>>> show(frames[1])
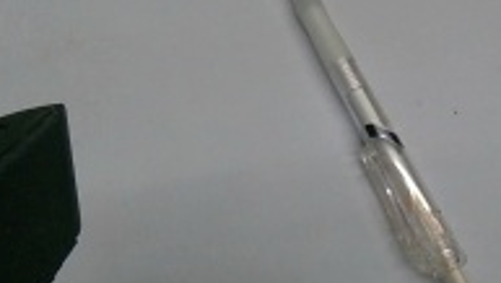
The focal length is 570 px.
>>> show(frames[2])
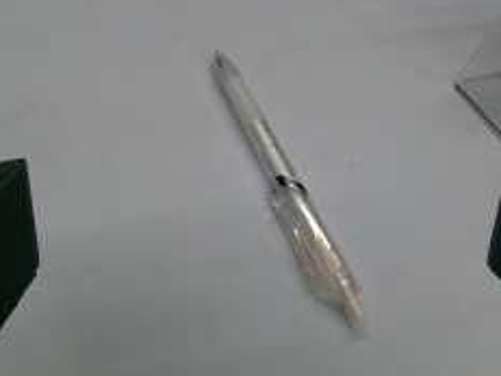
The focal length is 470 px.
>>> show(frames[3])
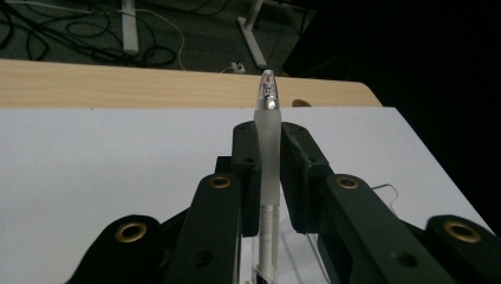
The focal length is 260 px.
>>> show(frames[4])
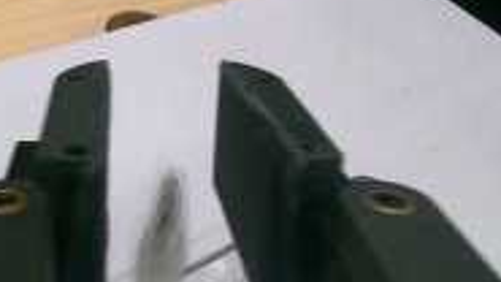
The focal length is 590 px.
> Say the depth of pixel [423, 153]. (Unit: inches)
14.7
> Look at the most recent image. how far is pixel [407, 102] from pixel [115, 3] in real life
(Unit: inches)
8.3
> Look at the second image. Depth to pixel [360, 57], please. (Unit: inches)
10.9
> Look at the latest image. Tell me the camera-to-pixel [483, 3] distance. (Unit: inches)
37.3
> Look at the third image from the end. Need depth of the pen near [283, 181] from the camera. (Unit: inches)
7.9
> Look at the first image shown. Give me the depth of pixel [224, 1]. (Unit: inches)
9.4
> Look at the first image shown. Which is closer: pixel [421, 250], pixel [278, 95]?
pixel [421, 250]
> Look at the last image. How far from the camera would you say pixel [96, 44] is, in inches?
13.7
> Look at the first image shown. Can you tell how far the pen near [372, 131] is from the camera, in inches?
7.7
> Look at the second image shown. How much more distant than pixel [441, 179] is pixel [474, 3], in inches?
4.4
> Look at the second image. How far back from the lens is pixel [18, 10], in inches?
9.4
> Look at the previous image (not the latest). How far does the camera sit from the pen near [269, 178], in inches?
4.0
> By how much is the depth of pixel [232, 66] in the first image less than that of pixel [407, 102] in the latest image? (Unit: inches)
7.3
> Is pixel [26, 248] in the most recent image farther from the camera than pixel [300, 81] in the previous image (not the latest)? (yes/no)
No.
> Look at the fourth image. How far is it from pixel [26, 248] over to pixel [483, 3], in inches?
38.6
